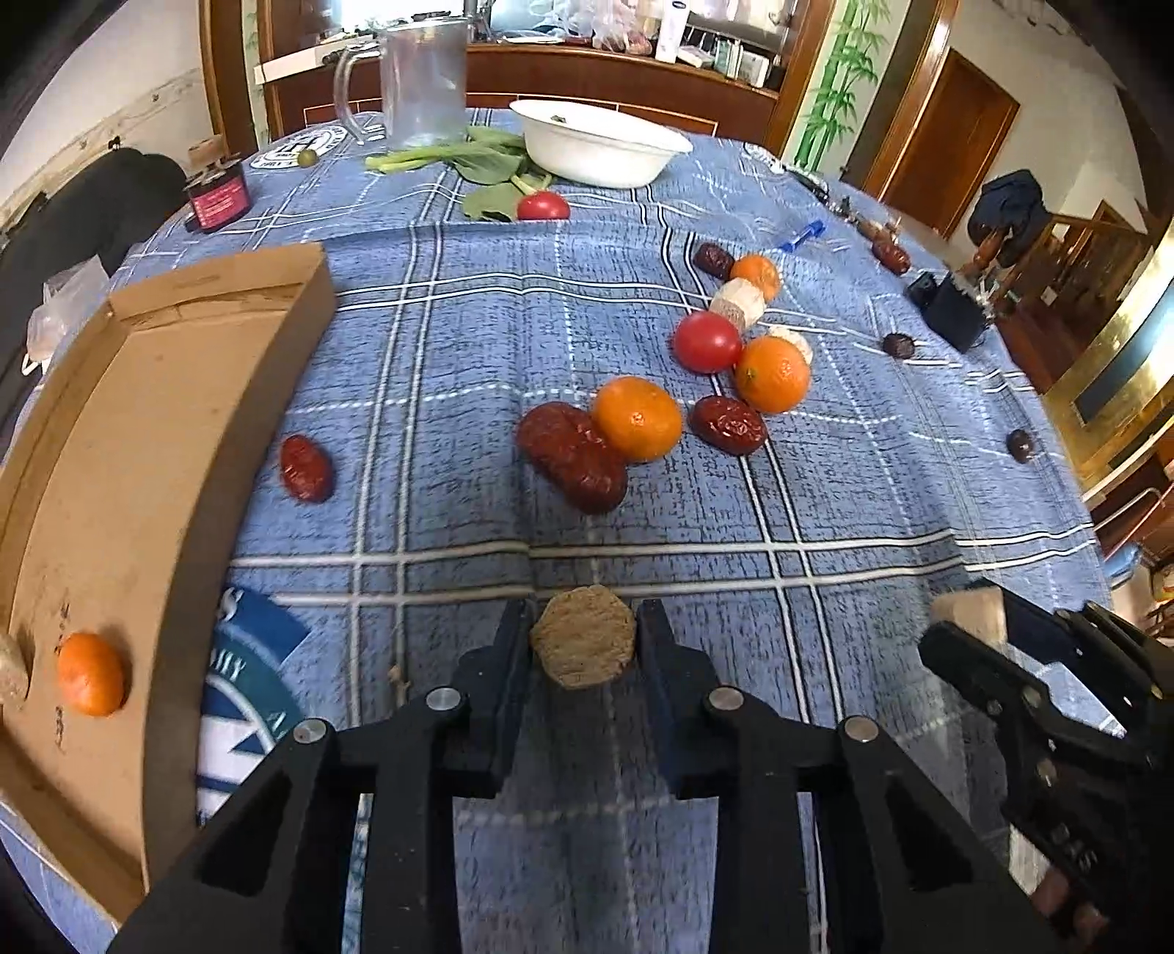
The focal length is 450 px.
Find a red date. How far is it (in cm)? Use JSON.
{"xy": [560, 439], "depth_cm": 14.9}
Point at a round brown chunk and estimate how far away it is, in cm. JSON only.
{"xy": [585, 634], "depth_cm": 11.1}
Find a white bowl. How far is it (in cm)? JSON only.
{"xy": [585, 144], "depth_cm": 25.2}
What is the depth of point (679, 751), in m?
0.069
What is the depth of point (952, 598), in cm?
11.5
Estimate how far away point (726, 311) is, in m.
0.213
